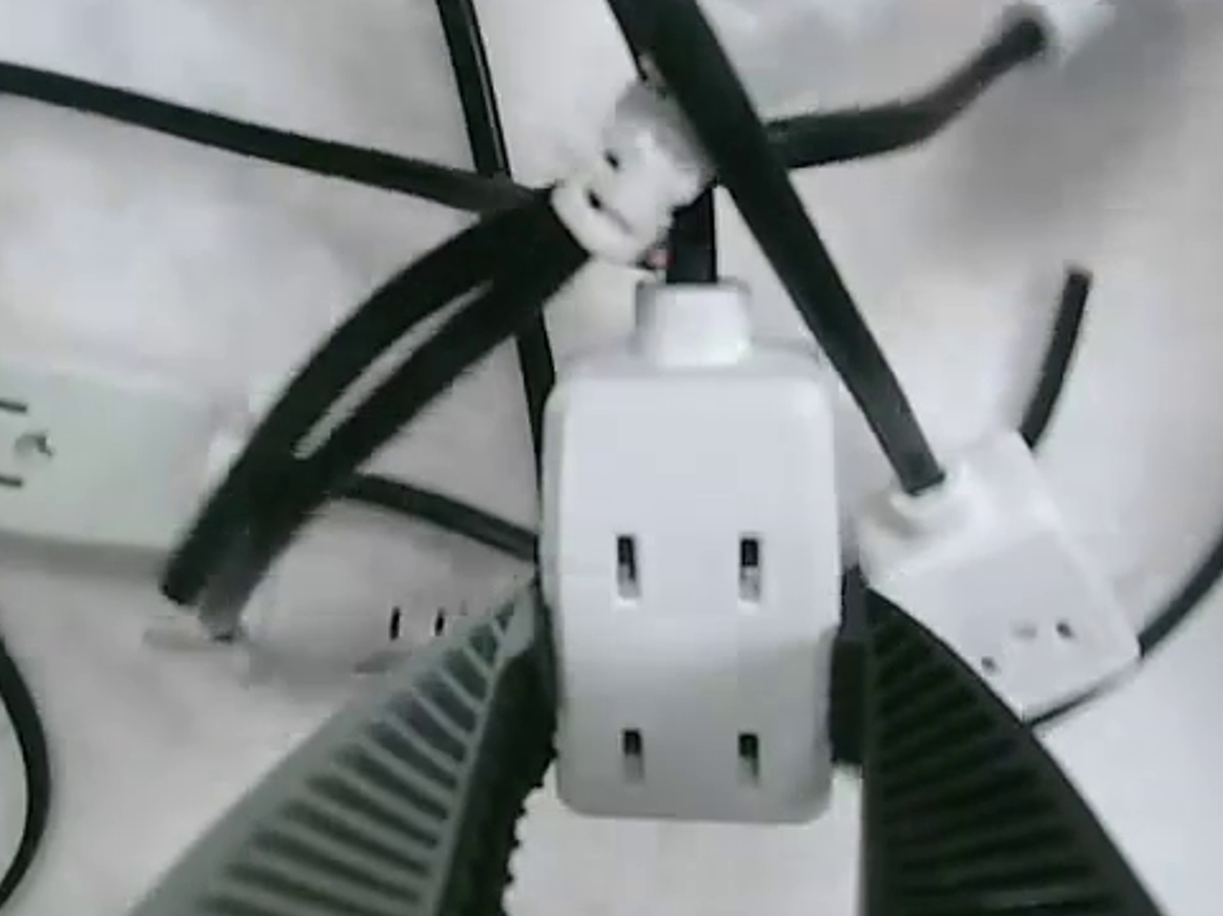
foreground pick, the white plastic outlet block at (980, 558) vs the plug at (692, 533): plug
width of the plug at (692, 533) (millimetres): 30
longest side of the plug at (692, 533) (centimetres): 5.4
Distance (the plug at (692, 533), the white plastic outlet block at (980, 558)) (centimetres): 7.8
